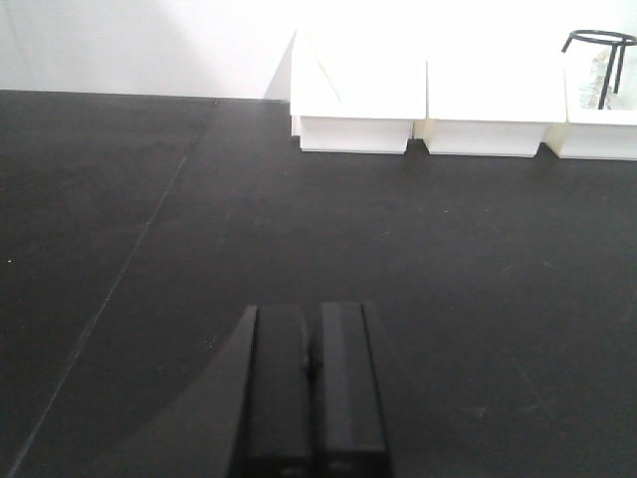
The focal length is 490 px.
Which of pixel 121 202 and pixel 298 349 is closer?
pixel 298 349

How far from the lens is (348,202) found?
49.0 centimetres

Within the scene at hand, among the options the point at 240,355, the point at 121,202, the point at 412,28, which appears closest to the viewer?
the point at 240,355

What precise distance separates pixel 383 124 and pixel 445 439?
526mm

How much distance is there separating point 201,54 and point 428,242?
19.49 inches

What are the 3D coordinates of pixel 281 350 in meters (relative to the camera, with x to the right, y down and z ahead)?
(-0.006, 0.026, 0.097)

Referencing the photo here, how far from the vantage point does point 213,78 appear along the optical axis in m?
0.769

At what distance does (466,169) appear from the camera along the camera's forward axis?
0.566 metres

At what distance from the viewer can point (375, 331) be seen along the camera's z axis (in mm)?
102

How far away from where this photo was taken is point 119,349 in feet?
1.041

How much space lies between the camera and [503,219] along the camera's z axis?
1.547 feet

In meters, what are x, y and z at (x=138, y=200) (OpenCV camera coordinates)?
(-0.167, -0.016, 0.485)

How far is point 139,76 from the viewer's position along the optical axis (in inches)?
30.30

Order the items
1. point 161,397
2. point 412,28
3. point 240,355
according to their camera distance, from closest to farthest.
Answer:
point 240,355 < point 161,397 < point 412,28

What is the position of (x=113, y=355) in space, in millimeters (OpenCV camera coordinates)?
(-123, 87, 313)

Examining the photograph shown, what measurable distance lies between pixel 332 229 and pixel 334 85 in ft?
0.830

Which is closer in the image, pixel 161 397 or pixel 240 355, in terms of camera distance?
pixel 240 355

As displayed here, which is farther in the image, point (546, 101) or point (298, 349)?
point (546, 101)

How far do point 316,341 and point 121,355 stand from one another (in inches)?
9.99

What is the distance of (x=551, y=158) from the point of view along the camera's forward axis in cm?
60.1

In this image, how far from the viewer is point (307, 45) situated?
583 mm

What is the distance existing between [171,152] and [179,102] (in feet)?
0.658

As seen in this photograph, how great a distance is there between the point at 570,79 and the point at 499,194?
17.4 centimetres
